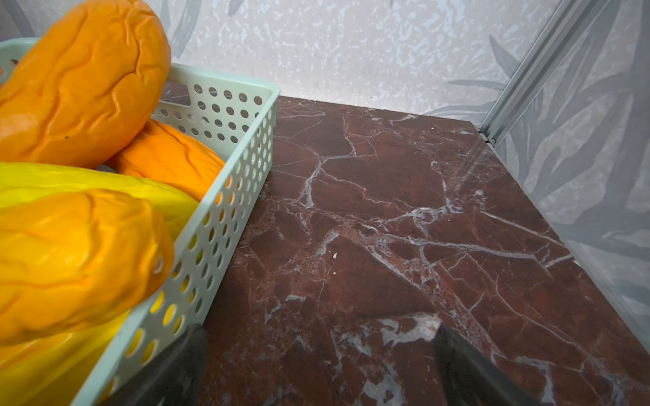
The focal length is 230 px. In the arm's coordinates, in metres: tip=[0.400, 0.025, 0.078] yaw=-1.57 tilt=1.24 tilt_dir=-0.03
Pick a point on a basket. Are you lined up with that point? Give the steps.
Basket: at (229, 114)
Where the gripper would land, going straight down: (307, 371)
Gap right in the image ≈ -0.092 m
Gap up in the image ≈ 0.194 m
Image right, in the arm's axes = (cos(yaw), sin(yaw)) = (cos(-1.57), sin(-1.57)) = (0.001, -1.000)
Image up, in the arm's axes = (-sin(yaw), cos(yaw)) = (1.000, 0.001)
Move = gap right × image right + gap up × image up = -0.092 × (0.001, -1.000) + 0.194 × (1.000, 0.001) = (0.194, 0.092) m
New position = tip + move = (0.400, 0.025) + (0.194, 0.092) = (0.594, 0.117) m
Distance to move = √(0.194² + 0.092²) = 0.215 m
Lined up (within 0.02 m)? 0.215 ≥ 0.02, so no
